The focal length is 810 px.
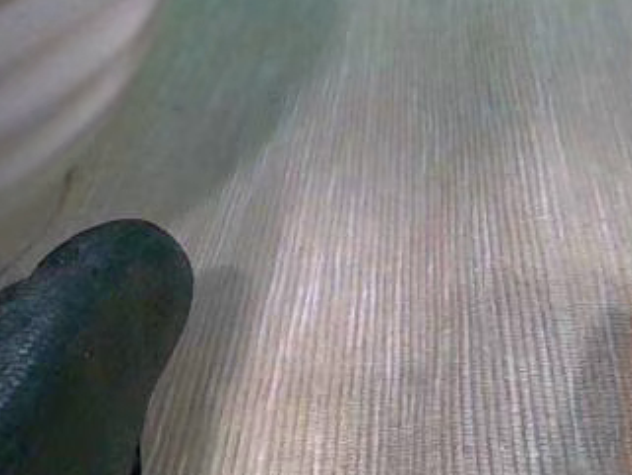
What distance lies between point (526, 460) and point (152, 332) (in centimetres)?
4.9

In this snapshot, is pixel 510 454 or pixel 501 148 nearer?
pixel 510 454

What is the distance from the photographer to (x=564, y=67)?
6.38 inches

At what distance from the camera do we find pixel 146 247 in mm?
93

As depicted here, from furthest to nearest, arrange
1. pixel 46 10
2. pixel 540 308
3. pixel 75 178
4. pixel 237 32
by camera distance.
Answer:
pixel 237 32 > pixel 75 178 > pixel 540 308 > pixel 46 10

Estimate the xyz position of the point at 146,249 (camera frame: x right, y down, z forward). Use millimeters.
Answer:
(-19, 1, 92)

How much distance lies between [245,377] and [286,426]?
0.039ft

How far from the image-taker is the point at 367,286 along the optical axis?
0.129m

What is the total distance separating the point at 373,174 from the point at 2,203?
66mm

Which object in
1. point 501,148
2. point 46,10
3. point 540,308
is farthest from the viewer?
point 501,148

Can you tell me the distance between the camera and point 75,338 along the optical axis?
0.075 m

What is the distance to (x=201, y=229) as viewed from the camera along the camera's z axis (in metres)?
0.150

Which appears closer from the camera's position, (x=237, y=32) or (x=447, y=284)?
(x=447, y=284)

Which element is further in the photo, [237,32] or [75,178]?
[237,32]

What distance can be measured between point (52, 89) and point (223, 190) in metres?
0.056

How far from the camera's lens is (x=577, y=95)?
15.4cm

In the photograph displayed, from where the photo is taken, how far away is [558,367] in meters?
0.108

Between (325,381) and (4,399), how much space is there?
2.23 inches

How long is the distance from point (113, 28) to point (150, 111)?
7.8 centimetres

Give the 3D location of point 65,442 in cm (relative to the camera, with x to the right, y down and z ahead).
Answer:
(-2.2, 1.8, 7.2)

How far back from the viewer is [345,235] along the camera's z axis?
0.456 feet

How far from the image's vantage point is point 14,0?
0.090 m

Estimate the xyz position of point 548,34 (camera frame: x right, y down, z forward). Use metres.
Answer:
(0.052, -0.045, 0.173)
